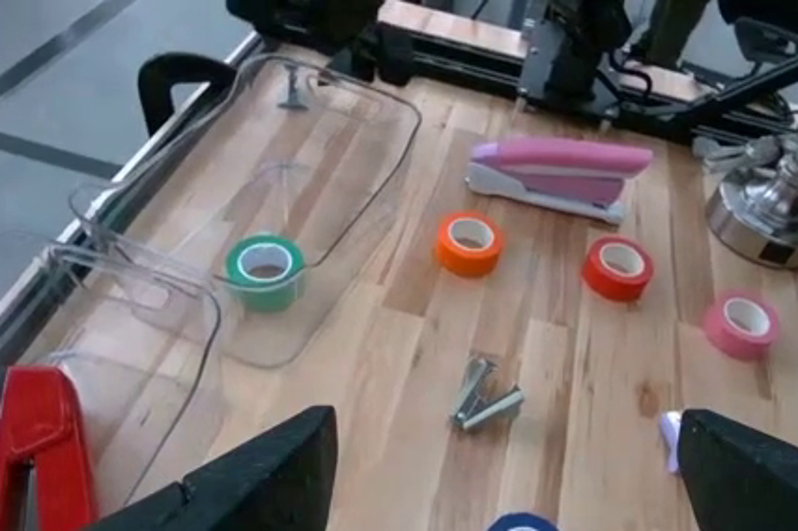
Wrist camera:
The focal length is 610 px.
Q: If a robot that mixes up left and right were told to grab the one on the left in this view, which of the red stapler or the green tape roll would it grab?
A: The green tape roll
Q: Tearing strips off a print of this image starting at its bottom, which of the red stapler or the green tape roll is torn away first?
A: The red stapler
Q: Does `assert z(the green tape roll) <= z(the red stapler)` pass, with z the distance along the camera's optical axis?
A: No
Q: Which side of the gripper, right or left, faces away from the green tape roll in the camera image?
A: Right
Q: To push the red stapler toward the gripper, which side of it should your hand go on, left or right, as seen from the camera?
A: Left
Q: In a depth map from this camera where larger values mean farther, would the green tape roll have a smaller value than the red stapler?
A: No
